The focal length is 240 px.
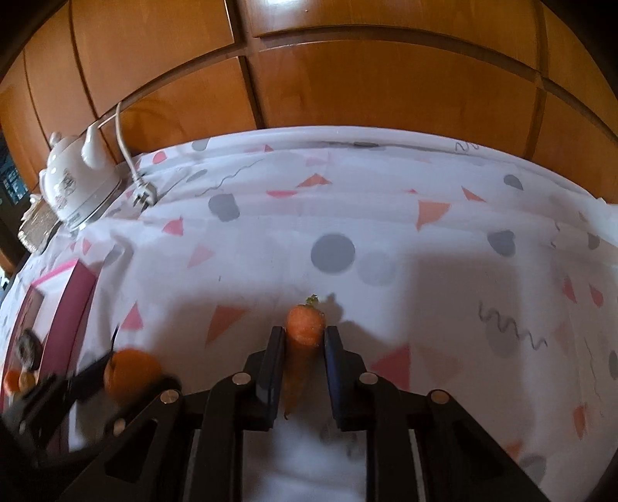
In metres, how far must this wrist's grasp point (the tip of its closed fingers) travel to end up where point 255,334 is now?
0.03

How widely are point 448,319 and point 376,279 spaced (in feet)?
0.18

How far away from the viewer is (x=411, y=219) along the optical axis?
0.16m

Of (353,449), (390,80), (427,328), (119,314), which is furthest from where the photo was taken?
(390,80)

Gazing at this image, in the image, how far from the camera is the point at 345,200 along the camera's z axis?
0.565 feet

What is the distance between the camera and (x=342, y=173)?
223mm

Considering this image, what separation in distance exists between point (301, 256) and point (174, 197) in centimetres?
19.6

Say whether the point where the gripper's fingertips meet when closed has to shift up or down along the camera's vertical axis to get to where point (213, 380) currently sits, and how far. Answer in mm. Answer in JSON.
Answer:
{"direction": "down", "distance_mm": 27}

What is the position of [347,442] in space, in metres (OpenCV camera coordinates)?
(0.021, 0.085, 0.093)

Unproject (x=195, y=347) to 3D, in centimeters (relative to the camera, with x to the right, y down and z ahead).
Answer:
(-6.8, 4.9, 13.3)

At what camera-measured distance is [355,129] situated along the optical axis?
0.24 m

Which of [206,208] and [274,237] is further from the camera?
[206,208]

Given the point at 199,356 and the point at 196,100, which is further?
the point at 196,100

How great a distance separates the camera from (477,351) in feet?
0.36

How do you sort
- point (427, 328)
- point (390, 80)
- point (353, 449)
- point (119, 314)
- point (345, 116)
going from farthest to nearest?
point (345, 116) → point (390, 80) → point (119, 314) → point (427, 328) → point (353, 449)

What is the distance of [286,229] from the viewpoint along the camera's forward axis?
18.2 cm

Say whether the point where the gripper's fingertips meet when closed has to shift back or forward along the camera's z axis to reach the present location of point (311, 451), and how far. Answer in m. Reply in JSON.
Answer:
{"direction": "back", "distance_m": 0.038}

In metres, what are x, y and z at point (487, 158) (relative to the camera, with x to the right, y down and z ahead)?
(0.225, -0.135, 0.202)

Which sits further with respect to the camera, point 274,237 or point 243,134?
point 243,134

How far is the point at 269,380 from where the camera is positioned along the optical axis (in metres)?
0.08

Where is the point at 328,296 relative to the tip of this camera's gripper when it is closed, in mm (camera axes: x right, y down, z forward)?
(14, -20, 18)

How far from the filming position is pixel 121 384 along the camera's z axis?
8.5 centimetres

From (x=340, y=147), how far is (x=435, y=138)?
0.12 metres

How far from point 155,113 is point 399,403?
1.553ft

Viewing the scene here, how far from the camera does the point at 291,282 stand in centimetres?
15.7

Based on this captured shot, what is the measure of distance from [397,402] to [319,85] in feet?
1.04

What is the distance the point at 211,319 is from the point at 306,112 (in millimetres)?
273
